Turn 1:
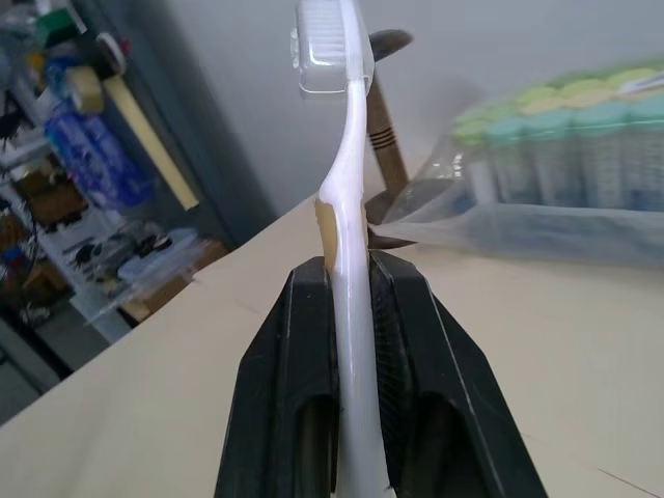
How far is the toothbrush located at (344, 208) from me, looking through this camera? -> About 3.4 inches from the camera.
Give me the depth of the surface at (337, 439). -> Its depth is about 2.4 inches.
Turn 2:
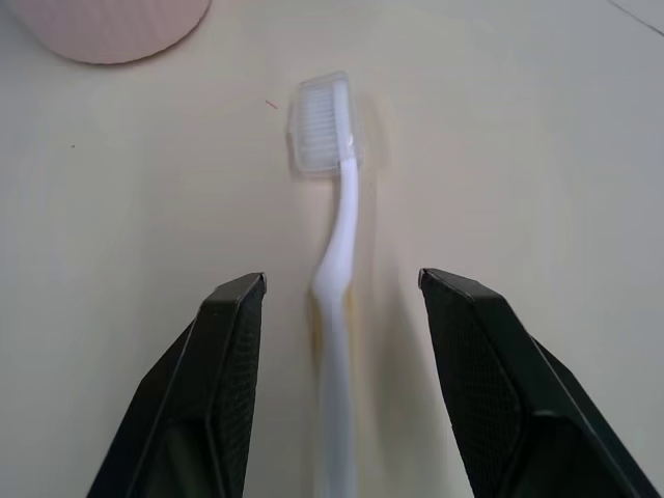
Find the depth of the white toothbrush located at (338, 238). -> The white toothbrush located at (338, 238) sits about 5.2 inches away.
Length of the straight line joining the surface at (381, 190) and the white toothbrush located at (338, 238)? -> Around 1.1 inches, point to point.
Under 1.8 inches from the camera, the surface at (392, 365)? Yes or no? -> no
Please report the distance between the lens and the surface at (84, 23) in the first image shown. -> 33.8 inches.
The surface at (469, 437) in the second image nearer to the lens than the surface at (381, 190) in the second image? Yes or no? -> yes
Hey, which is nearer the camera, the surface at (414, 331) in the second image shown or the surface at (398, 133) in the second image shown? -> It's the surface at (414, 331) in the second image shown.
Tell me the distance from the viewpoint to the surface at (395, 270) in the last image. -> Close to 5.2 inches.
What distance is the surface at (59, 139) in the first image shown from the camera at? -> I'd estimate 43.9 inches.
